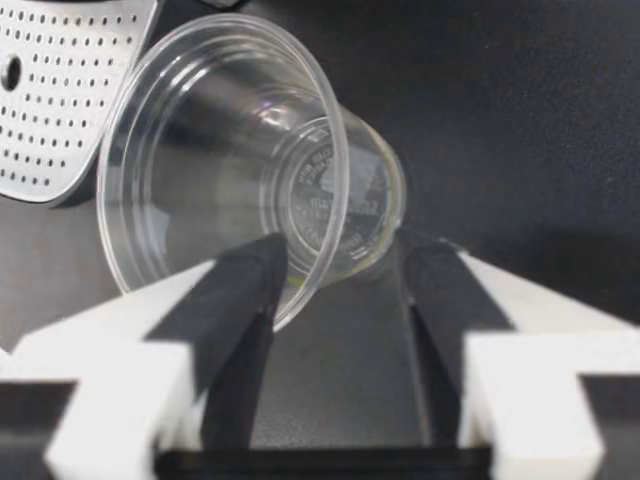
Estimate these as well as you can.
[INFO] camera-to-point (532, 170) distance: 194 millimeters.
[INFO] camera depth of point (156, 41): 253 millimeters.
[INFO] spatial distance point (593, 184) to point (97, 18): 207 millimeters.
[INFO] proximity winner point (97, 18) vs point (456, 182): Point (456, 182).
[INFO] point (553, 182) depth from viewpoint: 190 millimeters.
